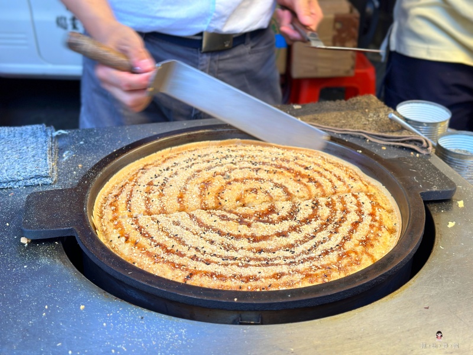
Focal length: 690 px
Q1. The silver belt buckle, length end to end? Use mm. Digits only.
A1. 53

Q2. What's the as-the-crow-flies distance from the round metal griddle pan at (248,305) to the golden brown crust at (247,215)? Use mm. Digits only.
A2. 184

Q3. What is the true length of the golden brown crust, not its size in pixels? Use mm. Digits only.
A3. 425

